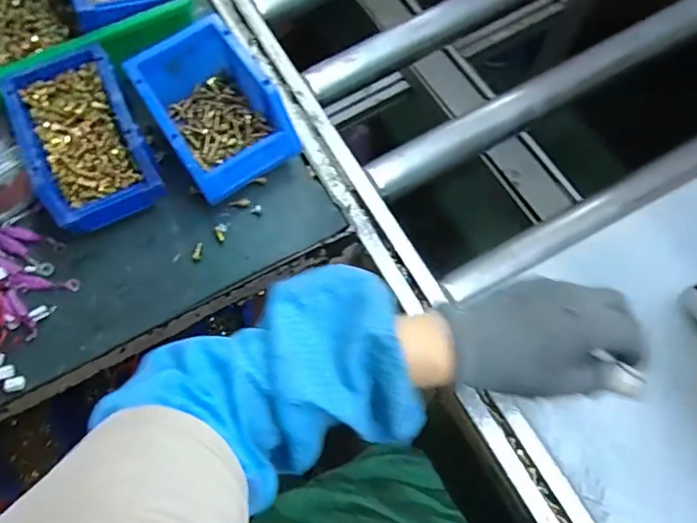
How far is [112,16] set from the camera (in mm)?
477

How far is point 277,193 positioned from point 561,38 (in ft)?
2.73

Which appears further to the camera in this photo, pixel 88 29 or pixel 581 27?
pixel 581 27

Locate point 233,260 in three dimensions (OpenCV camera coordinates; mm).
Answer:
(-110, -1, 470)

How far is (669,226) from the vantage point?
0.50 meters

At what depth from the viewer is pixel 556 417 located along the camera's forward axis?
0.43 meters

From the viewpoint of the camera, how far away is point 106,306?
1.502 feet

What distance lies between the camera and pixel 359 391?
307 mm

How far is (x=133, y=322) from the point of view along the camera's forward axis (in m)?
0.44

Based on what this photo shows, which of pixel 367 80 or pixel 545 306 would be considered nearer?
pixel 545 306

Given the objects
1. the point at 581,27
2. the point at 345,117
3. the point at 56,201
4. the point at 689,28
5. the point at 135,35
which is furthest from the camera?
the point at 581,27

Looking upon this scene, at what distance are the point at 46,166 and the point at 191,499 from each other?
1.232ft

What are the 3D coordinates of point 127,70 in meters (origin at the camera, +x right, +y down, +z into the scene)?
(-0.215, -0.185, 0.472)

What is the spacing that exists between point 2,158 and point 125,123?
18.4 cm

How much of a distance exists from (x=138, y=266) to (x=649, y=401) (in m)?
0.47

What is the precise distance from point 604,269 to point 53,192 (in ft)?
1.68

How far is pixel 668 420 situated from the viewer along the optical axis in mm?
434

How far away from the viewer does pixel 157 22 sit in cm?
50.0

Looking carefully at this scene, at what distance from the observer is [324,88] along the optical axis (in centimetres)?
59.7

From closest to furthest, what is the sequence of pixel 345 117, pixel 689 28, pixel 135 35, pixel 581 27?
1. pixel 135 35
2. pixel 689 28
3. pixel 345 117
4. pixel 581 27

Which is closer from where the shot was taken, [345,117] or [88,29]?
[88,29]

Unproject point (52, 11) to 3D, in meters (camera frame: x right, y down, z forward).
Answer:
(-0.338, -0.286, 0.550)

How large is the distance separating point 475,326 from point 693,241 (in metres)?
0.30
